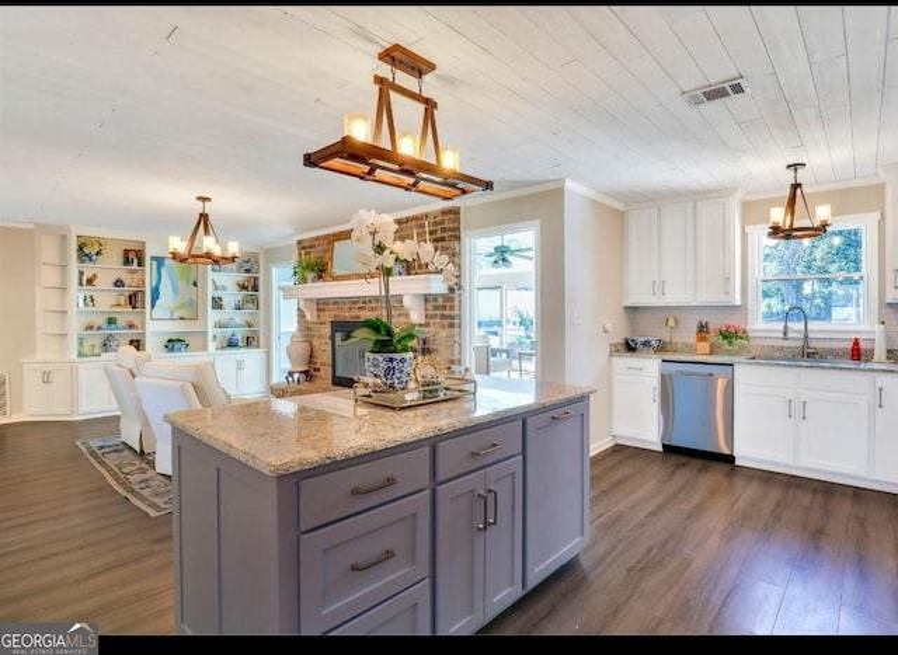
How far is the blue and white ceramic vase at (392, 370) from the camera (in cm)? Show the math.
Opposite edges: (365, 370), (413, 370)
Physical span ≈ 20.8 cm
Span in pixels = 413 - 365 = 48 px
Focal length ≈ 490 px
Depth = focal length * physical span / span in pixels = 490 * 20.8 / 48 = 212.3 cm
